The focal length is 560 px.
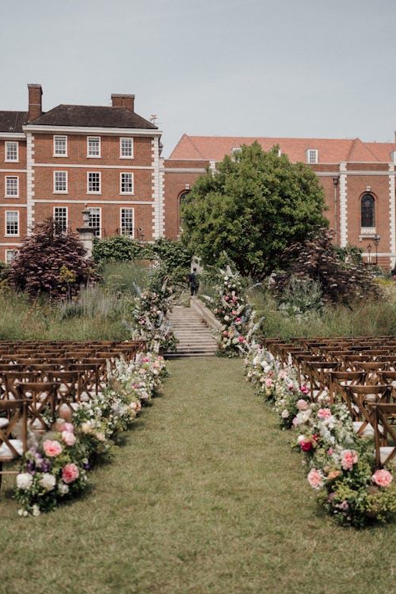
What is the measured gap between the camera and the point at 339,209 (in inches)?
2062

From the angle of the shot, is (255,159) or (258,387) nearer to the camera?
(258,387)

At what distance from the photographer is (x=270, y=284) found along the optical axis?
24.4 meters

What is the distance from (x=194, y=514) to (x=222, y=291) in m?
14.9

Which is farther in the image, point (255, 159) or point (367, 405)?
point (255, 159)

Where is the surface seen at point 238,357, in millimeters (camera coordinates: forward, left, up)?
(19196, -1393, -2074)

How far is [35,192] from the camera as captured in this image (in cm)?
4405

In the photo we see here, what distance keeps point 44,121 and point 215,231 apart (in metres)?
18.7

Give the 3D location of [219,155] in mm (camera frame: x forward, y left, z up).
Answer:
(54293, -2050, 13703)

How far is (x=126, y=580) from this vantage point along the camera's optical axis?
413 cm

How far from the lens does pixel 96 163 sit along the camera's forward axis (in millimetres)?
44807

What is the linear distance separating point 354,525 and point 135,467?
281 centimetres

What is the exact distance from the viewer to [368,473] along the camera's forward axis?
5259mm

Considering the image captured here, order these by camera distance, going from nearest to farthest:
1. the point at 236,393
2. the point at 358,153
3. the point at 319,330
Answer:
1. the point at 236,393
2. the point at 319,330
3. the point at 358,153

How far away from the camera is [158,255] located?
4393 centimetres

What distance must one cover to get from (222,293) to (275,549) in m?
15.6

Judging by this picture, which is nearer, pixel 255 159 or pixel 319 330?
pixel 319 330

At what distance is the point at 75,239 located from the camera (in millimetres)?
22939

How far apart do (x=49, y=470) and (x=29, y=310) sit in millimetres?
15688

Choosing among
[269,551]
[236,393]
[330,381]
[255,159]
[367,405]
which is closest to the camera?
[269,551]

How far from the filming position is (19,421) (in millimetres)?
6389

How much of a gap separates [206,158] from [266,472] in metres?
49.0

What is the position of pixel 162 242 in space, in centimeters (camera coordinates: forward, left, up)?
(4430, 284, 430)
